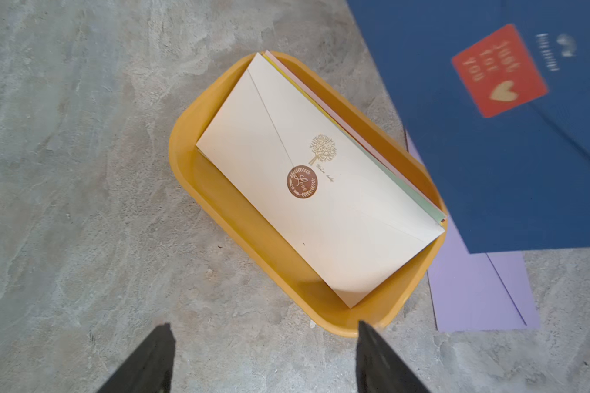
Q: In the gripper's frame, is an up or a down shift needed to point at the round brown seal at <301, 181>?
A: Down.
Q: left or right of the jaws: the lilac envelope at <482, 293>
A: Right.
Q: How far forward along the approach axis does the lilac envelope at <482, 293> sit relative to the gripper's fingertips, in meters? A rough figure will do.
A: Approximately 0.15 m.
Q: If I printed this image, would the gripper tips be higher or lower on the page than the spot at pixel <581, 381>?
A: Higher.
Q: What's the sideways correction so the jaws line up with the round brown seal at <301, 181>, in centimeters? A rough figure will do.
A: 3 cm right.
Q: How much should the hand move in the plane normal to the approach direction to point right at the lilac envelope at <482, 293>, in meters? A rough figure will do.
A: 0.23 m right, 0.16 m down.
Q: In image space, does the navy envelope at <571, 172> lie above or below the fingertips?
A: Above.
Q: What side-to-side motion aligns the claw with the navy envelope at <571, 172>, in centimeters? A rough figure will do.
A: 16 cm right.
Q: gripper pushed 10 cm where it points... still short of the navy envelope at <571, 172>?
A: No.
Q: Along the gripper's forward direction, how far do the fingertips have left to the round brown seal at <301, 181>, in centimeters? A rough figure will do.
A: Approximately 18 cm.
